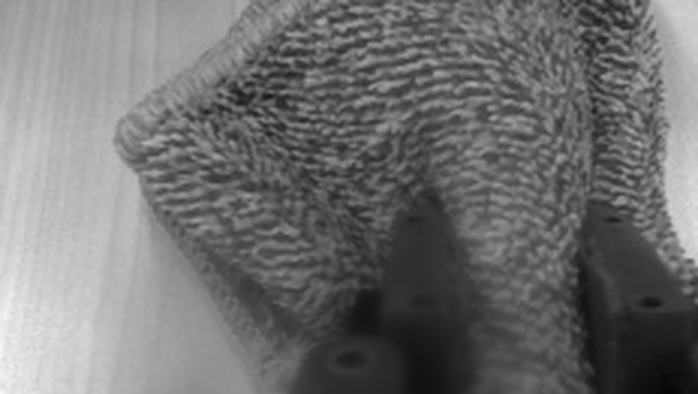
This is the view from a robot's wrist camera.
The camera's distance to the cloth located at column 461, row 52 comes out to 0.101 metres.
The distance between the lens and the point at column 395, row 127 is 0.103 metres.
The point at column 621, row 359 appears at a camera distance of 0.069 metres.
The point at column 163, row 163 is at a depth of 0.103 metres.
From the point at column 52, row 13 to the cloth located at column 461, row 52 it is 0.130 metres.
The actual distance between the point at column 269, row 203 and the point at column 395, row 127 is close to 0.022 metres.
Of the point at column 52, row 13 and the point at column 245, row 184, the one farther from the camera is the point at column 52, row 13.
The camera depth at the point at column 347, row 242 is 0.100 metres.
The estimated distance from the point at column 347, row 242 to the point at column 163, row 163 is 0.030 metres.
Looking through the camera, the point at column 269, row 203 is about 0.101 metres away.
